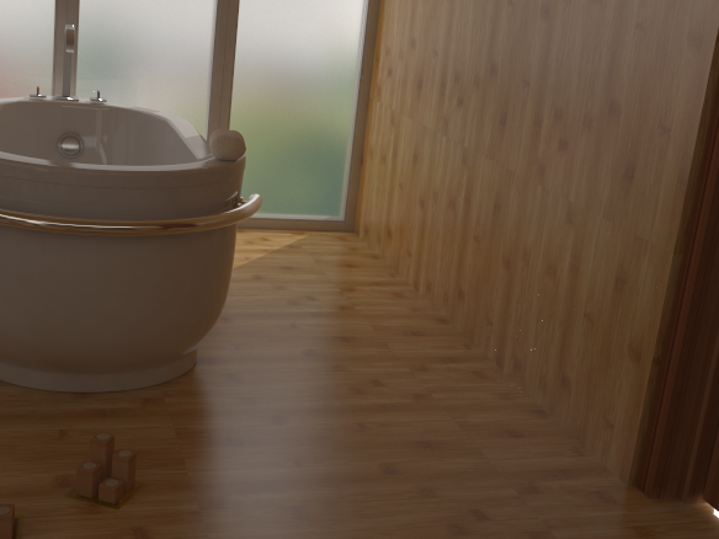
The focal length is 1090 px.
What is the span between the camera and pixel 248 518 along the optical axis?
257 cm

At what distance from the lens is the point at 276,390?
3.32m

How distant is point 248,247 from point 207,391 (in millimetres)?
1631

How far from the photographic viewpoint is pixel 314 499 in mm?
2699

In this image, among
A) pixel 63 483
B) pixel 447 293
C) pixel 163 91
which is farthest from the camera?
pixel 163 91

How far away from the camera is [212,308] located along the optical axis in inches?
126

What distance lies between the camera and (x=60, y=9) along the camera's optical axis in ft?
15.1

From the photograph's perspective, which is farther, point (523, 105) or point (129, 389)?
point (523, 105)

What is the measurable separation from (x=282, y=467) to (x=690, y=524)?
3.46ft

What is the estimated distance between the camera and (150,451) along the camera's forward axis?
2846mm

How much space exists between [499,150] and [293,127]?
1.58 metres

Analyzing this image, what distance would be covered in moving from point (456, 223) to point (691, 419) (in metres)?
1.46

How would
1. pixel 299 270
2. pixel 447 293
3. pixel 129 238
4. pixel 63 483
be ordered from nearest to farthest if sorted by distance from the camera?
pixel 63 483
pixel 129 238
pixel 447 293
pixel 299 270

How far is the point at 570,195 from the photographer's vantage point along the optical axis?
10.8ft

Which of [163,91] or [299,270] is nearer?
[299,270]

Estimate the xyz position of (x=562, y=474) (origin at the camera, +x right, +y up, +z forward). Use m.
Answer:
(0.55, -0.56, 2.99)

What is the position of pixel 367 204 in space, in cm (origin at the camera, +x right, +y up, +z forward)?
(4, 30, 511)

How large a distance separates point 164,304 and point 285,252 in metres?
1.80

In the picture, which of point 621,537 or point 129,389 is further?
point 129,389

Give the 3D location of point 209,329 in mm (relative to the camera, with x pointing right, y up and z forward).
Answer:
(-451, -180, 3290)

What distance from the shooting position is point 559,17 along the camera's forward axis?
11.1ft

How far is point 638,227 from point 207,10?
2590mm

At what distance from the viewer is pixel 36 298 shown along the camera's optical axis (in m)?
2.91
